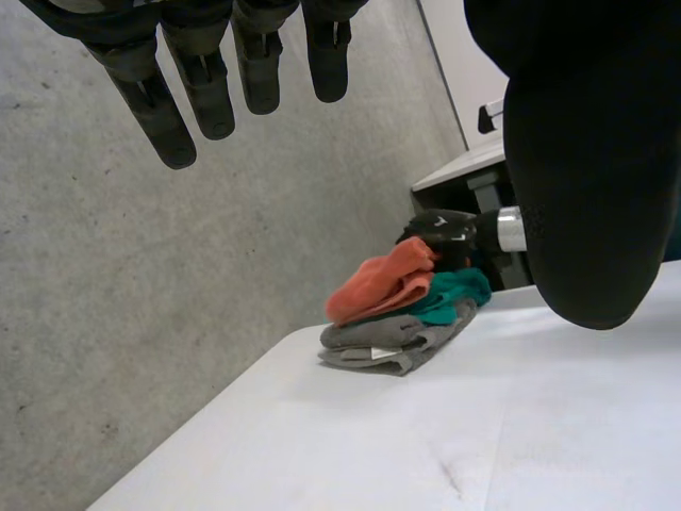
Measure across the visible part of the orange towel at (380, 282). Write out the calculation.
Real size: about 9.0 cm
Opposite edges: (368, 259), (394, 309)
Size in pixels = sqrt((394 - 368)^2 + (309 - 259)^2) = 56 px
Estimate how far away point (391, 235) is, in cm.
152.7
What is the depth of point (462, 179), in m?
1.70
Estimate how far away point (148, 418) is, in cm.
67.3
